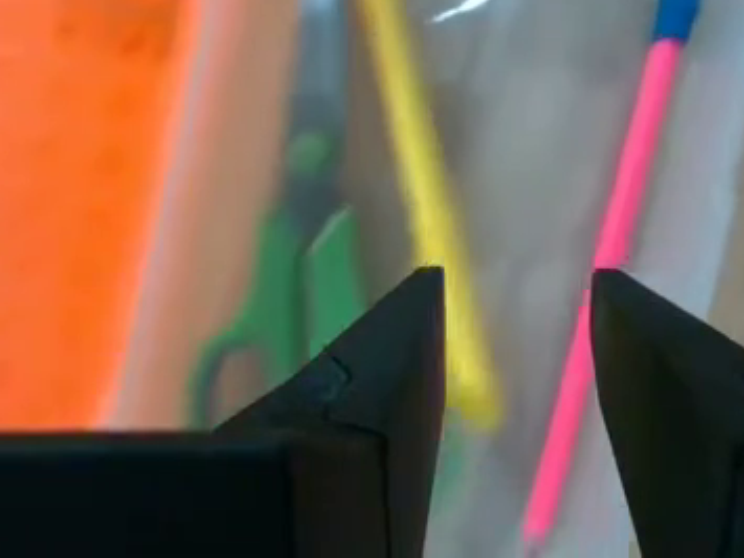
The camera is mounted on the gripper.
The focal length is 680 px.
Along the gripper's pointing direction, the pink pen @ [615, 231] lies ahead of the fingertips by 81 millimetres.
Taken left-right from the claw, the pink pen @ [615, 231] is located 32 millimetres to the right.
The yellow pen @ [409, 170] appears at a camera distance of 185 millimetres.
Centering the tool tip on the yellow pen @ [409, 170] calls for a sideways translation of 26 millimetres to the left.
